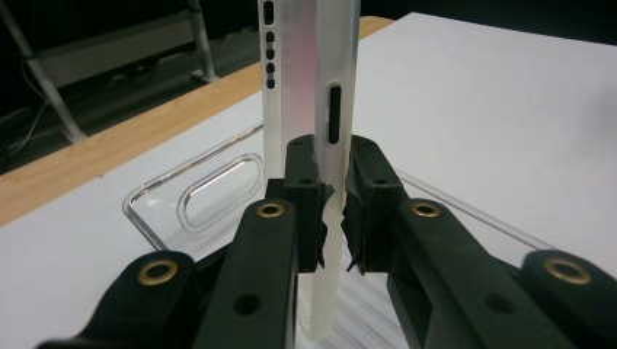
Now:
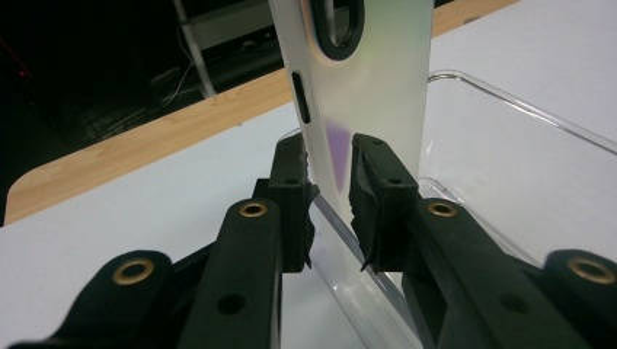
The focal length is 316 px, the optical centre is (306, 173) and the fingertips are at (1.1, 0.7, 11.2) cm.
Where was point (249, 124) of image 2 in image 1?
[112, 174]
